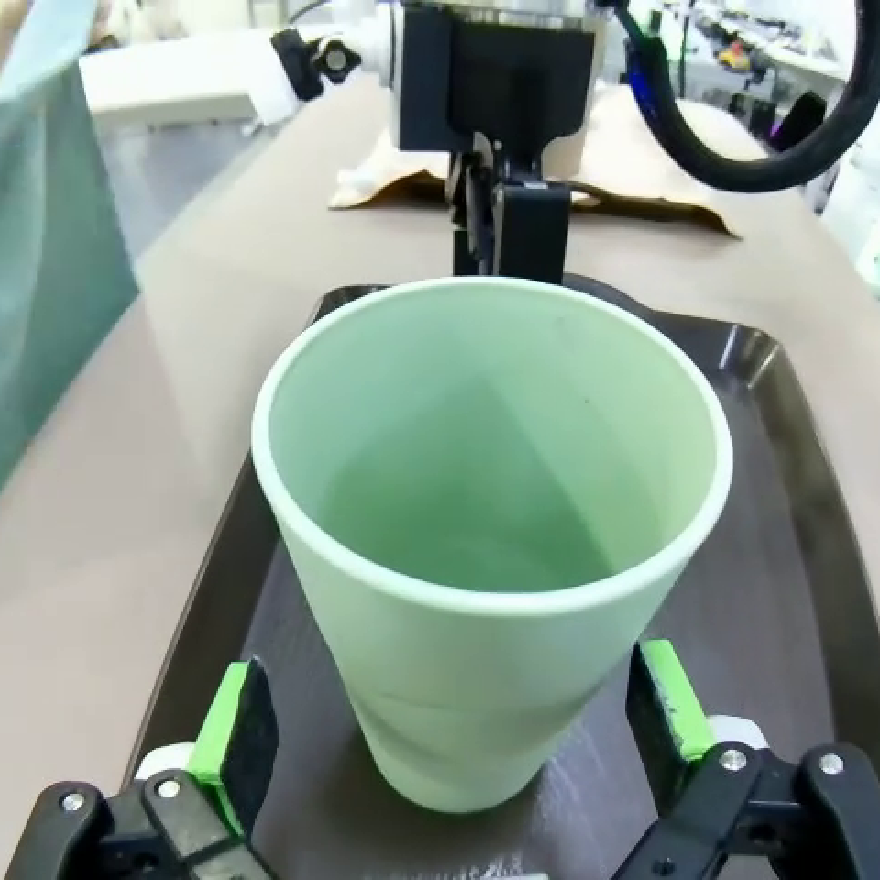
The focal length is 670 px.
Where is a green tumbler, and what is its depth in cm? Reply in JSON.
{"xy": [492, 552], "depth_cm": 19.8}
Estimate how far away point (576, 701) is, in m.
0.129
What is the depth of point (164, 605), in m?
0.272
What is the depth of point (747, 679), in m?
0.240
